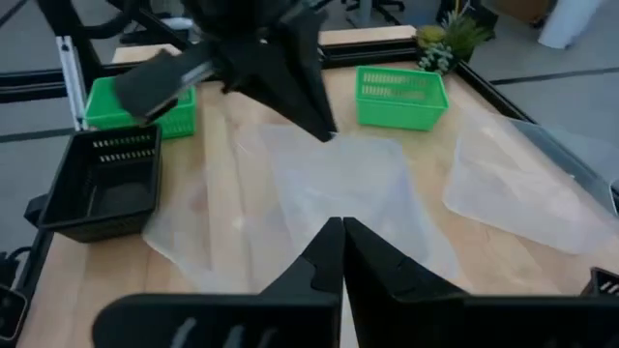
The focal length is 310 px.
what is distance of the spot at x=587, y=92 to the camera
~210.6 centimetres
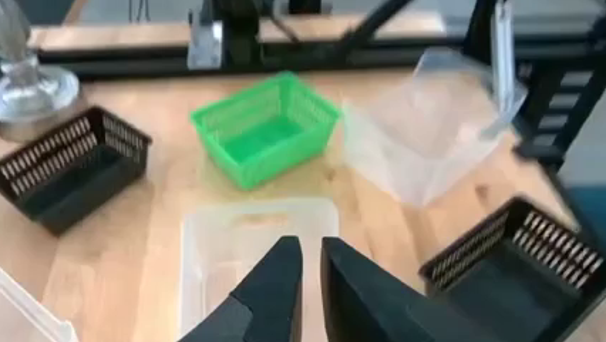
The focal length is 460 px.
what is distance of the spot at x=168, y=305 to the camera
~43.3 centimetres
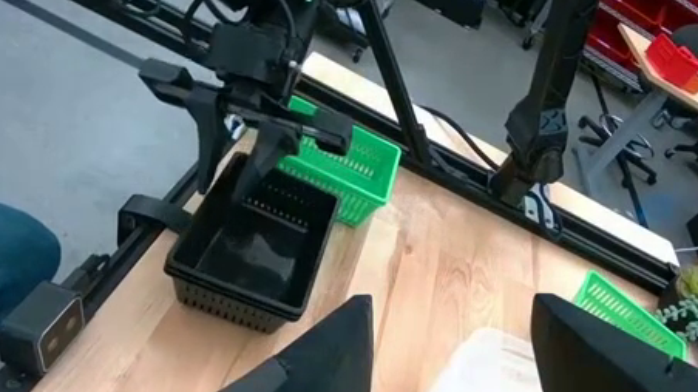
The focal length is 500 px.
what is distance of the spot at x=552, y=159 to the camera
~66.0 centimetres
